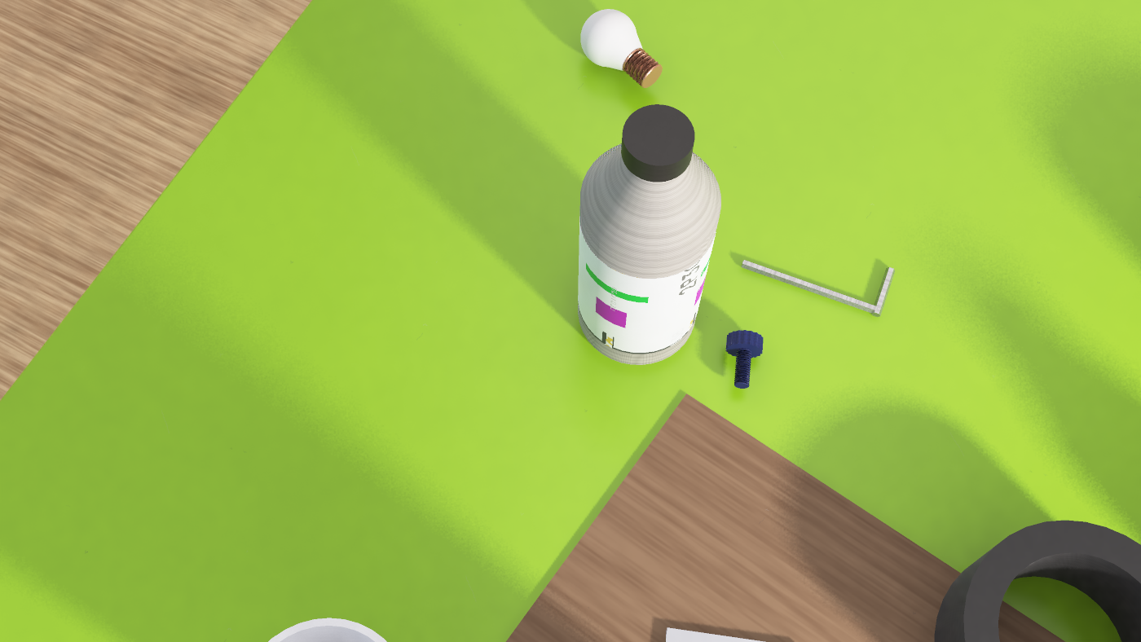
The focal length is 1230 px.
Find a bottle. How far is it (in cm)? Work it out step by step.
Position in the image: (645, 239)
Endpoints: (580, 233), (715, 236)
Span in the image = sqrt((715 - 580)**2 + (236 - 233)**2) = 135 px
Real span ~ 6.1 cm
Distance = focal length * real span / span in the image = 1230 * 6.1 / 135 = 55.6 cm
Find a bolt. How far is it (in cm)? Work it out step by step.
Position in the image: (743, 352)
Endpoints: (744, 330), (744, 388)
Span in the image = 388 - 330 = 58 px
Real span ~ 3.0 cm
Distance = focal length * real span / span in the image = 1230 * 3.0 / 58 = 63.6 cm
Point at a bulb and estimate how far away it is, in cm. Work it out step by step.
Position in the image: (618, 46)
Endpoints: (592, 14), (640, 86)
Span in the image = sqrt((640 - 592)**2 + (86 - 14)**2) = 87 px
Real span ~ 4.9 cm
Distance = focal length * real span / span in the image = 1230 * 4.9 / 87 = 69.3 cm
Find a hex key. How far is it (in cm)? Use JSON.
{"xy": [828, 292], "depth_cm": 66.4}
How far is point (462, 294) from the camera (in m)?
0.668
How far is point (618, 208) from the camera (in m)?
0.532
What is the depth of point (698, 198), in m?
0.534
